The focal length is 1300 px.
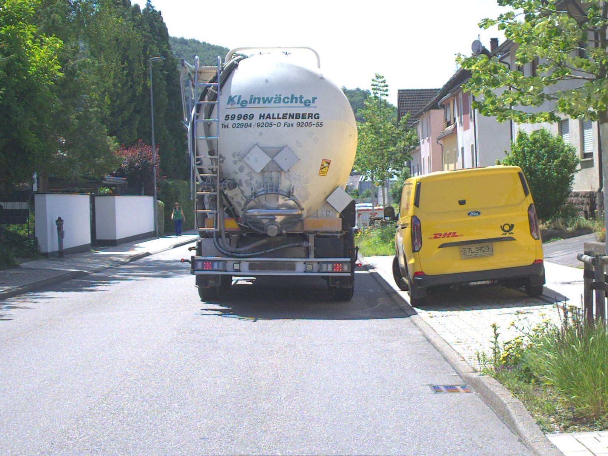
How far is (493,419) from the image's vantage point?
939 cm

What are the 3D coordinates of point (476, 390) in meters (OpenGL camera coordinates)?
(1.44, -1.35, -10.87)

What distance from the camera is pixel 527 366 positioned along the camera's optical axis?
10.8 meters

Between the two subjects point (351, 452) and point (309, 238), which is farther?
point (309, 238)

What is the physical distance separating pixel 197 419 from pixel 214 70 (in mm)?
10478

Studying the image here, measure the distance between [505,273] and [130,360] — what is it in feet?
23.4

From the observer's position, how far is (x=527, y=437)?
8.47 metres

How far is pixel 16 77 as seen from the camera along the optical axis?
78.7ft

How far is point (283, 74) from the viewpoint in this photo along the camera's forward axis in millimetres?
18522

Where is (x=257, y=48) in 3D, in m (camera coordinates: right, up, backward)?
(-0.68, 2.59, -18.95)

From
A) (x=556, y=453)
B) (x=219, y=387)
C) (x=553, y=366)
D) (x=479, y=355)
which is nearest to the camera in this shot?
(x=556, y=453)

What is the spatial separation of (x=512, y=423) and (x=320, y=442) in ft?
4.89

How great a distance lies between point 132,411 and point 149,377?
1.89 meters

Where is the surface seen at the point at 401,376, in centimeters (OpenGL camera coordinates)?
(88, -133, -1180)

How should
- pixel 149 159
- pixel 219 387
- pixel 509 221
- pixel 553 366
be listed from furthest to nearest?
pixel 149 159 → pixel 509 221 → pixel 219 387 → pixel 553 366

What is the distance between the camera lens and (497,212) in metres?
18.4

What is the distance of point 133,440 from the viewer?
8466mm

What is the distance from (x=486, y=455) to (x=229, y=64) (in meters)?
11.5

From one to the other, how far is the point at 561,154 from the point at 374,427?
28913mm

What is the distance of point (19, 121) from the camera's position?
26522 mm

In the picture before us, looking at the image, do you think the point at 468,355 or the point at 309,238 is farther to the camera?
the point at 309,238

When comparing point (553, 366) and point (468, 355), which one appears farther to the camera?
point (468, 355)

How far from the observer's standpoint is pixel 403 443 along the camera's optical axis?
8411 mm
